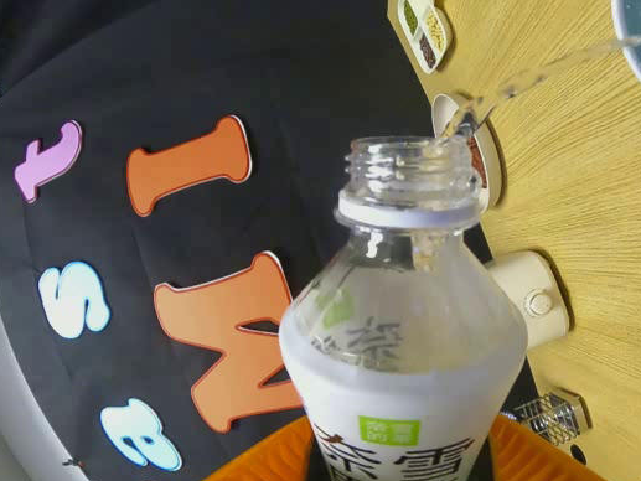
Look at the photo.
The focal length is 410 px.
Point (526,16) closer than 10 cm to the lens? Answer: no
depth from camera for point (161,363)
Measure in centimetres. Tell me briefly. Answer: 80.5 cm from the camera.
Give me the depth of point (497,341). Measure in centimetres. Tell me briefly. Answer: Close to 7.7 cm.
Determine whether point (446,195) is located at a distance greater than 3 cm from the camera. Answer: yes
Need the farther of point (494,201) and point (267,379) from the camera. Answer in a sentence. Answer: It's point (267,379).
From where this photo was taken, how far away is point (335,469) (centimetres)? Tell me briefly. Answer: Estimated at 9.9 cm.
